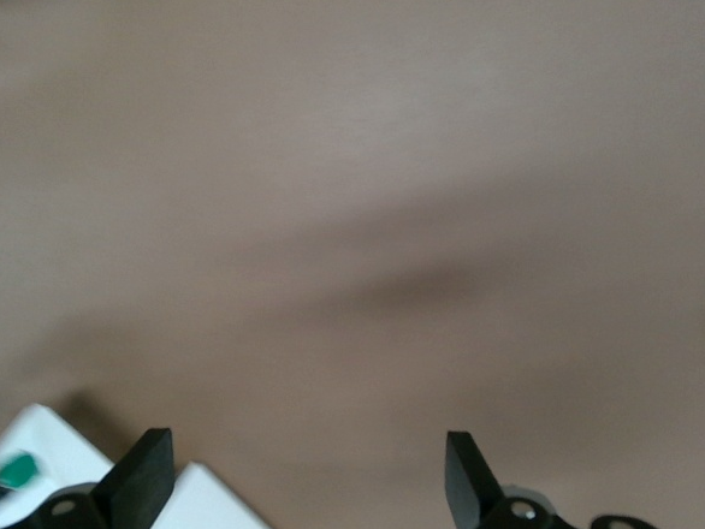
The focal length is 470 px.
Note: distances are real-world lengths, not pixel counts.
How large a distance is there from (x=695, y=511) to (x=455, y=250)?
0.409 metres

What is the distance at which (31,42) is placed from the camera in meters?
0.484

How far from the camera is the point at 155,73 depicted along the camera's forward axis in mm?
478

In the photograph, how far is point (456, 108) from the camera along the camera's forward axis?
45.4 centimetres

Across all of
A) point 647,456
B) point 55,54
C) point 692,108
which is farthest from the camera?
point 647,456

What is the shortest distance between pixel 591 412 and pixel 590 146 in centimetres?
28.7

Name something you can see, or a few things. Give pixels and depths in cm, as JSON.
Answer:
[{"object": "button", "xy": [11, 471], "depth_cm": 48.2}]

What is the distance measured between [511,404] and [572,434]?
7.6 cm

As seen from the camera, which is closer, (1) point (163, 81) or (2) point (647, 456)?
(1) point (163, 81)

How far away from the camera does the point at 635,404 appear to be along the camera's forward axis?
1.652ft

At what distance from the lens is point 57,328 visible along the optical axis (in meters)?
0.562

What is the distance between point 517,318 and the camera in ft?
1.626

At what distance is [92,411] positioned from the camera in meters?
0.584

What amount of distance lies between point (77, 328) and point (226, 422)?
0.216 m

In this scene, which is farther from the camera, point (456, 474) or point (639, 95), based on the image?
point (639, 95)

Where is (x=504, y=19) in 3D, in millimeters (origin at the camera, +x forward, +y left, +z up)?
(432, -140, 225)

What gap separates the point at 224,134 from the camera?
0.485 metres

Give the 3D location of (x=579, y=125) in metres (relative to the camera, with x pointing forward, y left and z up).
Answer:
(0.446, -0.216, 0.132)
